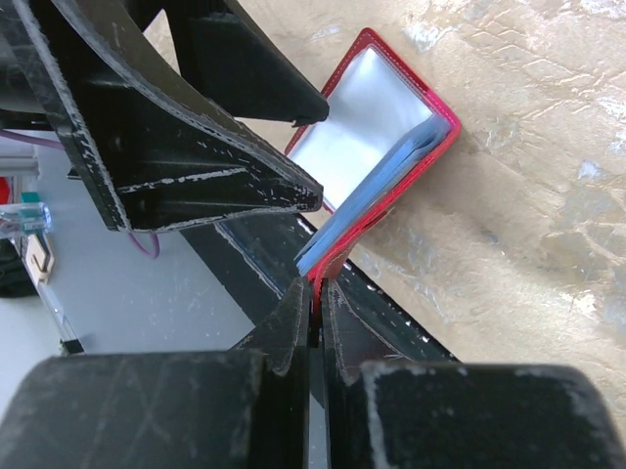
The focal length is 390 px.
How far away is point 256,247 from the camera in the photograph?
324 mm

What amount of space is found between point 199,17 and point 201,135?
0.244 ft

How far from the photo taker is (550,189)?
18.3 cm

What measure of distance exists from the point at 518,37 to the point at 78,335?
76.1 centimetres

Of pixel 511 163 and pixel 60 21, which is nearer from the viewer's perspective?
pixel 60 21

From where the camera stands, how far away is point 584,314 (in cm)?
18.2

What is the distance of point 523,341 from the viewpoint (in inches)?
7.94

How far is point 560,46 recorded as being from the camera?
0.171m

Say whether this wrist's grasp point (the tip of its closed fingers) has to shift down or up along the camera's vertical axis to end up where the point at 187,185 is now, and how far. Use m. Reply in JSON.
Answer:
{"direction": "up", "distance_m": 0.040}

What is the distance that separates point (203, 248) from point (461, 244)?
0.806 feet

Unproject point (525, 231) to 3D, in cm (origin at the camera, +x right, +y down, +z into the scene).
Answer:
(10.3, -0.5, 19.2)

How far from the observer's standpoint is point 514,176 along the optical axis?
19.2 cm

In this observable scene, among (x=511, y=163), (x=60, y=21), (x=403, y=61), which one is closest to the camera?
(x=60, y=21)

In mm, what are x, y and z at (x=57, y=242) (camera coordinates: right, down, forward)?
(-456, 4, 659)

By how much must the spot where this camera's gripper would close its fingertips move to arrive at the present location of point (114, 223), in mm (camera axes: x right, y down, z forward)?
(-79, -25, 1)

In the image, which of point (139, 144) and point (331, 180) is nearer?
point (139, 144)

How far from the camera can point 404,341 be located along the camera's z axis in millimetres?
246

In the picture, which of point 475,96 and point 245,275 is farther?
point 245,275

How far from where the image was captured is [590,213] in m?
0.174

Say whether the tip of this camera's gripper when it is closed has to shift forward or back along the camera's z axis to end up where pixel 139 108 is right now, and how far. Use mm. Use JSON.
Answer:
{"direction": "back", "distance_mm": 22}

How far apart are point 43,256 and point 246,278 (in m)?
0.555

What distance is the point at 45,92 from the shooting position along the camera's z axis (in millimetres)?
110

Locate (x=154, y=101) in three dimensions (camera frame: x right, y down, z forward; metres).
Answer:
(-0.051, -0.043, 0.116)

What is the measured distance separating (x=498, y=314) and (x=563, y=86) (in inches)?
4.58

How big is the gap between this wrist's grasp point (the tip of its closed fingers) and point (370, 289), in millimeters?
115

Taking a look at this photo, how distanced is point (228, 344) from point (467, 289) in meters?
0.240

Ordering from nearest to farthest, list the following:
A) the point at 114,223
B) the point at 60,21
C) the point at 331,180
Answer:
1. the point at 60,21
2. the point at 114,223
3. the point at 331,180
